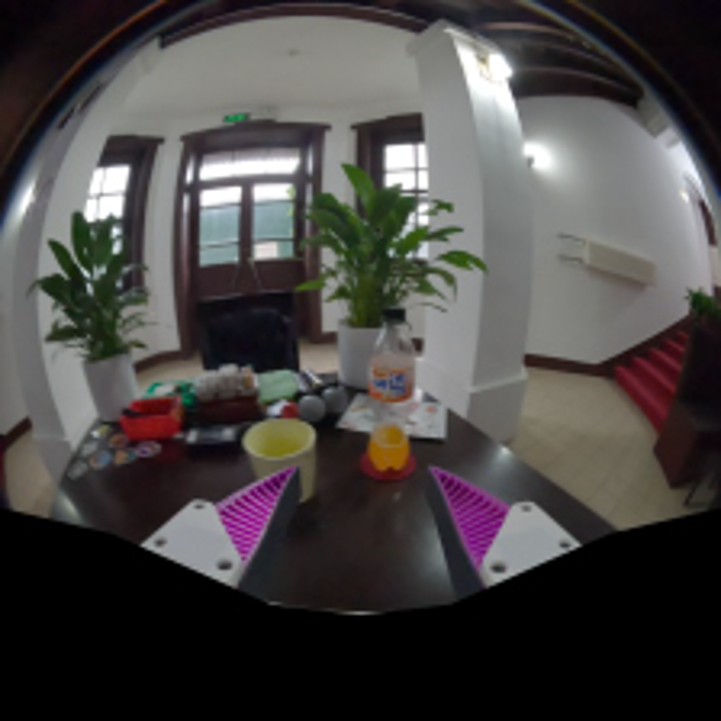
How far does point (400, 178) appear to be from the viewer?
11.261 feet

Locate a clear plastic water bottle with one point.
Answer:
(391, 362)

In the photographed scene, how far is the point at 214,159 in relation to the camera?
2927 millimetres

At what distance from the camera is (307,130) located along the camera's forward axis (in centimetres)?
296.6

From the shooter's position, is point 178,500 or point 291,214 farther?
point 291,214

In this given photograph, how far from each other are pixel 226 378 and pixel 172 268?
11.643 ft

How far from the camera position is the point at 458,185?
122.9 cm

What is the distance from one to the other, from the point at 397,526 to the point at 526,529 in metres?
0.336

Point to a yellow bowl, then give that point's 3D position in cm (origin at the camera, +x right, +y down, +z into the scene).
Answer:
[281, 439], at (-13.0, 12.9, 42.8)

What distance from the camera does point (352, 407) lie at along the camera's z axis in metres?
0.685

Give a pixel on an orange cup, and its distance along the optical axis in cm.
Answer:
[387,452], 44.2 cm

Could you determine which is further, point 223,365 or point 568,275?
point 568,275

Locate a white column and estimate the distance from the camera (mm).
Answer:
(490, 210), 1161 mm

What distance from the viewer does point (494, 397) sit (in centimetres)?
147.5

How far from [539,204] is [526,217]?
203.3cm

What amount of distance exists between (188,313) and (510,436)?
406.9 cm

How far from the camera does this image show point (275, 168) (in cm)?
337.0

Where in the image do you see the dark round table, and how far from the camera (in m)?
(355, 532), 0.340 m

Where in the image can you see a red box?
(149, 416)

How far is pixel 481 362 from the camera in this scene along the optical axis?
1.405 m

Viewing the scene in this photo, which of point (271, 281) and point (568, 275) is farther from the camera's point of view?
point (271, 281)

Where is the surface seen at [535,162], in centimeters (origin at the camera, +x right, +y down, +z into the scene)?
(217.3, -245.9, 228.8)

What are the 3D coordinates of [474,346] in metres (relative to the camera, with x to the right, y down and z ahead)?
(0.577, -0.067, 1.366)
